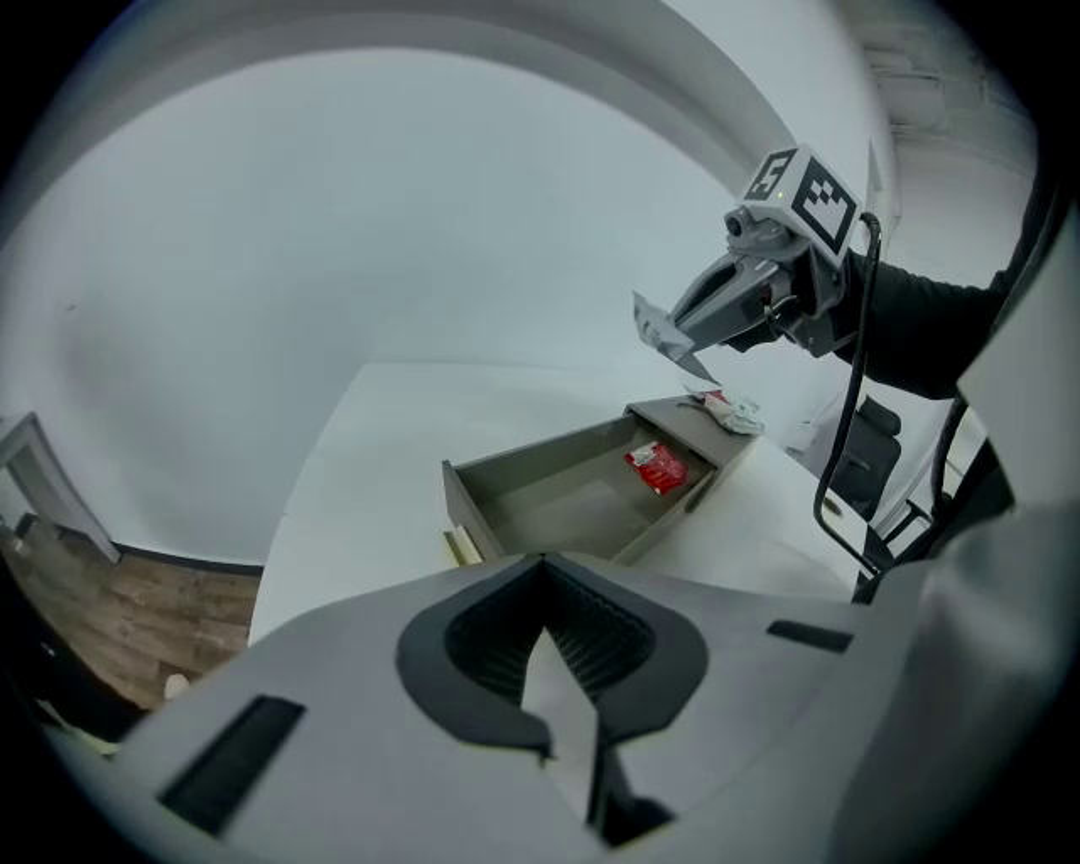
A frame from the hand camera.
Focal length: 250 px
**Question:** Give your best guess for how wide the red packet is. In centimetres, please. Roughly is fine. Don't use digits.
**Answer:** Six centimetres.

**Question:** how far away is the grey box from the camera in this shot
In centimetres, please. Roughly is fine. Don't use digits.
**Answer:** Twenty-two centimetres.

